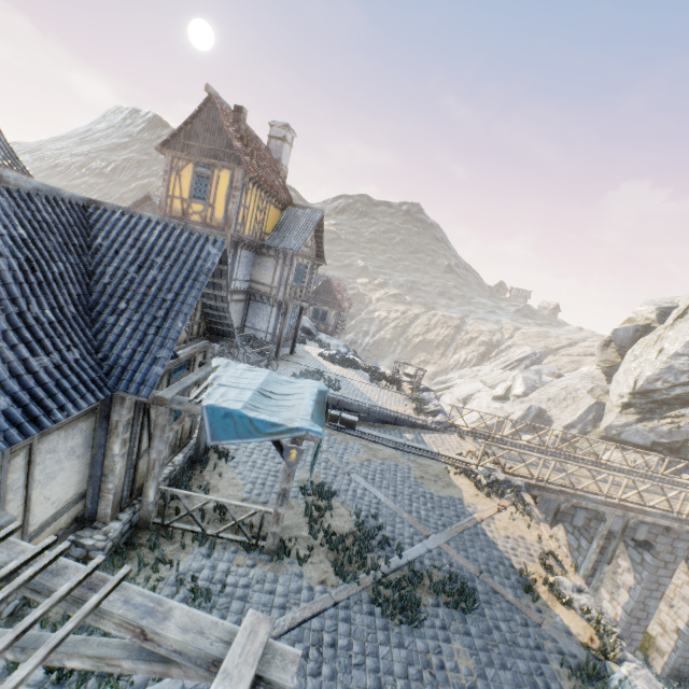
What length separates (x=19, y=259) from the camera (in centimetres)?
529

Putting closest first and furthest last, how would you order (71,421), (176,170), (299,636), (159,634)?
(159,634), (71,421), (299,636), (176,170)

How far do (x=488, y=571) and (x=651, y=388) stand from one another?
26713 mm

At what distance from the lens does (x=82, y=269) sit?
6.54 m

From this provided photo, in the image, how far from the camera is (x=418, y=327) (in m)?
70.6

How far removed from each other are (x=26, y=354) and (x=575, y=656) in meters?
11.2

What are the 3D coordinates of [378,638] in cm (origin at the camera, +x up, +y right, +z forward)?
(-541, 62, 633)

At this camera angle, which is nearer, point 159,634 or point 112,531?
point 159,634

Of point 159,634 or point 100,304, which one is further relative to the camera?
point 100,304

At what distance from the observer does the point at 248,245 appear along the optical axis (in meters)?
19.9

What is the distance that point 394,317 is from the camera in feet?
243

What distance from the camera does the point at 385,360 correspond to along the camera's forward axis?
61281mm

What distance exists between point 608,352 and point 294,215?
120 feet

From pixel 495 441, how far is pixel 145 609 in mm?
17489

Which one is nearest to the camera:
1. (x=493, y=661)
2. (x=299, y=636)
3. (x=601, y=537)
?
(x=299, y=636)

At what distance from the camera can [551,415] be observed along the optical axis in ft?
117

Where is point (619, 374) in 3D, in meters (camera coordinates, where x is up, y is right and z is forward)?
(-2.68, 24.90, 31.19)

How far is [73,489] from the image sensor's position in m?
6.20

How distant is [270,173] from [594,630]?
2269 centimetres

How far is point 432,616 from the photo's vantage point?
7.06 m

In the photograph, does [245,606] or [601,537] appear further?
[601,537]

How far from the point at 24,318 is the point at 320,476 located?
27.7 ft

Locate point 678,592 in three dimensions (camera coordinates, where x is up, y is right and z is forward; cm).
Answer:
(-1171, 1577, 1625)
